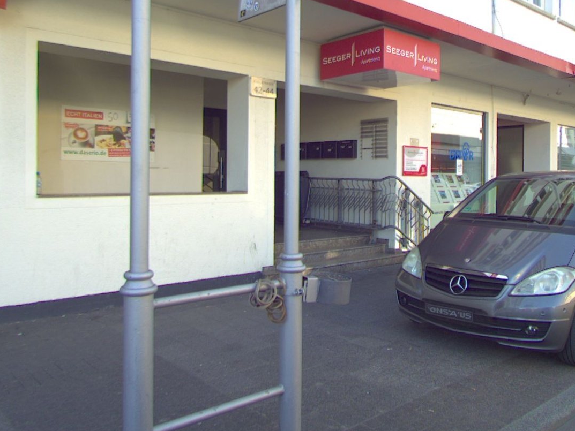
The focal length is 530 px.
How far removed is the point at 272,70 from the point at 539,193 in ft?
12.3

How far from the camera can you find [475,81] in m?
10.3

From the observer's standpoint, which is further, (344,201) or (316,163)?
(316,163)

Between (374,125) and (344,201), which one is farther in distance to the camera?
(344,201)

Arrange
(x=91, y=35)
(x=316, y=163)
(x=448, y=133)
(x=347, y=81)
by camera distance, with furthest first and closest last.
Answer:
1. (x=448, y=133)
2. (x=316, y=163)
3. (x=347, y=81)
4. (x=91, y=35)

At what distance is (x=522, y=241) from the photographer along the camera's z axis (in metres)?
4.48

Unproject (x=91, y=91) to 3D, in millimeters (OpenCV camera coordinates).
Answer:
(-2802, -1718, 7698)

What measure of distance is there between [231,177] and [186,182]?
740cm

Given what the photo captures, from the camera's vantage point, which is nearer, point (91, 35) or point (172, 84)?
point (91, 35)

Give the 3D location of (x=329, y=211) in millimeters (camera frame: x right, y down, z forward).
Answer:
(823, -70, 10142)

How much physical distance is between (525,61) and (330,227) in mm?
4429

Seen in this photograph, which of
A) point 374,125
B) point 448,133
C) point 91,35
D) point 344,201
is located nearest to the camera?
point 91,35

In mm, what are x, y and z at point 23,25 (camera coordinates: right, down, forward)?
(-2511, -1746, 5114)

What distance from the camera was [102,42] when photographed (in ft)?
18.7

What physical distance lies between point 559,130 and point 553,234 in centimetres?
975

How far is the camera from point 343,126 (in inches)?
390

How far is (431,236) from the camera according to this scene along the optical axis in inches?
206

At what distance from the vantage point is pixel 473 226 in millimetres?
4960

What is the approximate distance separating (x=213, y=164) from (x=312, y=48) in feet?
21.5

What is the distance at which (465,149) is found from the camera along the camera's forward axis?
10315 mm

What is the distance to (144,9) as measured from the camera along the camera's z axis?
7.26ft

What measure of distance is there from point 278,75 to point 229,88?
69 centimetres

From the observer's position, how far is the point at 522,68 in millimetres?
9475
